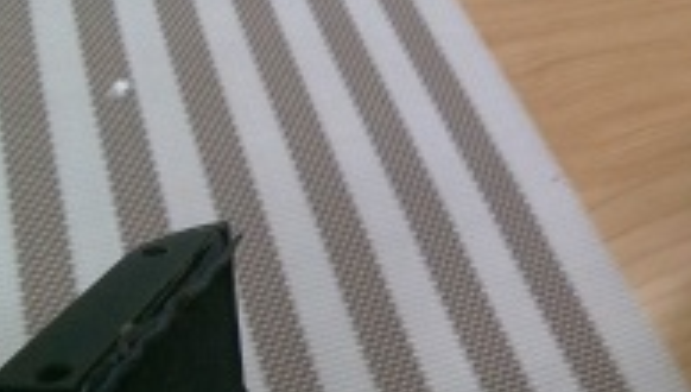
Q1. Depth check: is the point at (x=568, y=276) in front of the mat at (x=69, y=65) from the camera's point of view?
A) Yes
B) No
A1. A

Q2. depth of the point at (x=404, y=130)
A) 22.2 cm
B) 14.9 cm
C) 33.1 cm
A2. A

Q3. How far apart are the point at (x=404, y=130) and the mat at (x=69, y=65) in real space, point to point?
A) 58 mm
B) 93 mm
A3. B

